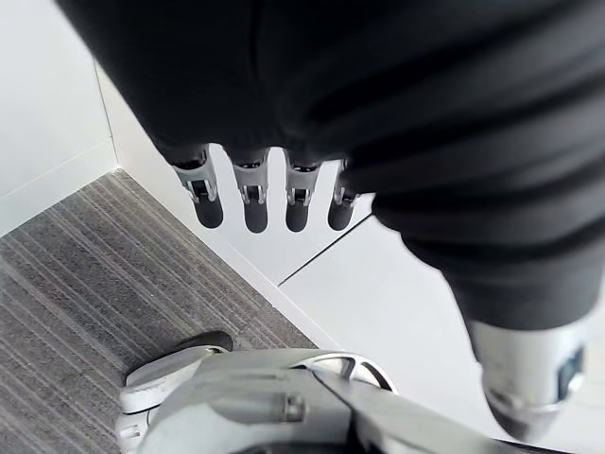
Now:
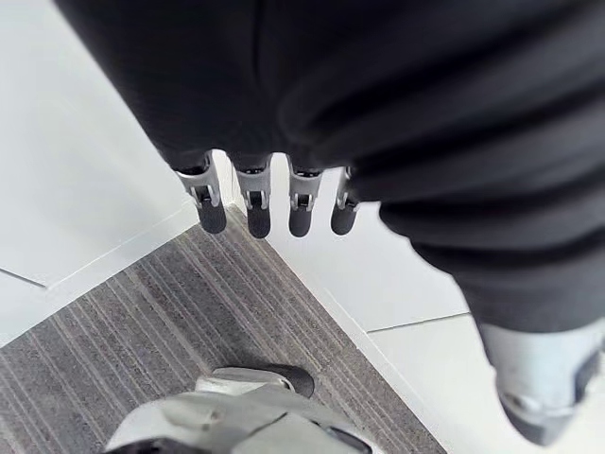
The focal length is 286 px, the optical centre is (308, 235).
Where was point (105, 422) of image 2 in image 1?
out of view
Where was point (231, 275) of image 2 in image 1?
[125, 247]
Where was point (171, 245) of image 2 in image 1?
[44, 218]
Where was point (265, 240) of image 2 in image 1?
[165, 209]
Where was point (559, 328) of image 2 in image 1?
on the gripper
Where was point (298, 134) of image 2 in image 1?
on the gripper
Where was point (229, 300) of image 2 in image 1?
[126, 274]
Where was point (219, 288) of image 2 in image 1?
[113, 263]
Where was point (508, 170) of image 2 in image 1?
on the gripper
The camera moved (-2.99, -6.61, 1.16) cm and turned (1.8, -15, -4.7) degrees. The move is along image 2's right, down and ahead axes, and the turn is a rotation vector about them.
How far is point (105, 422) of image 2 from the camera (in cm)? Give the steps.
In image 1: out of view, so can't triangulate
Depth ≈ 48.8 cm
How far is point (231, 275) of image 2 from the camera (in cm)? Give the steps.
In image 1: (125, 247)
Lens distortion: small
With the camera's turn undone = (125, 247) rotated by (-1.8, 15, 4.7) degrees = (216, 244)
Shift in y = 244 - 275 = -31 px
Pixels from centre = 244 - 235 = 9 px
Depth = (focal length × move down - pixels from centre × move ahead) / shift = (286 × (-6.61) - 9 × 1.16) / (-31) = (-1890.46 - 10.44) / (-31) = -1900.9 / (-31) = 61.3 cm
